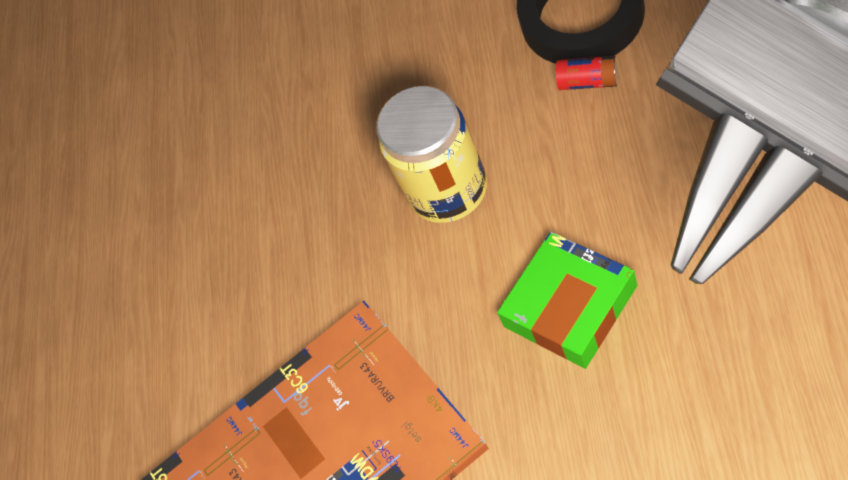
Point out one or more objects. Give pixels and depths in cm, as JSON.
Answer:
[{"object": "box", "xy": [568, 299], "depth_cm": 90.5}, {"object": "jar", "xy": [431, 154], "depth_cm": 91.0}]

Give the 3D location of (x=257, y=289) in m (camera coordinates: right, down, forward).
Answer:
(-0.142, 0.042, 1.014)

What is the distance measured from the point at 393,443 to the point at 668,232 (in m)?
0.273

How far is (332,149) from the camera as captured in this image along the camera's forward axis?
106.5 centimetres

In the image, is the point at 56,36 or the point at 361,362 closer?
the point at 361,362

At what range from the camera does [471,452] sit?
0.883 meters

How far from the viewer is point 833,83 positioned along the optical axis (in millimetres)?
595

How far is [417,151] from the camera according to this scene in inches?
35.68

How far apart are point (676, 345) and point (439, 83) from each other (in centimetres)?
33.1

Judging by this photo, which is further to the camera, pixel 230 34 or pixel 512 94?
pixel 230 34

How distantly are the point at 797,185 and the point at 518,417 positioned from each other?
0.364 m

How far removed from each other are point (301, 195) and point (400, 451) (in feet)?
0.873

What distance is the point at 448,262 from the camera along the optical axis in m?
0.980

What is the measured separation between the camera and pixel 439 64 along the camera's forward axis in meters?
1.080

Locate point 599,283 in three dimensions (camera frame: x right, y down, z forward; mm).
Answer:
(133, 33, 905)

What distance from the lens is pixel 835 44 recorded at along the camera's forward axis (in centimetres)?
59.6

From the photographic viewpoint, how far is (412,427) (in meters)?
0.904

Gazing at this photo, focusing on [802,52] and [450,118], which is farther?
[450,118]
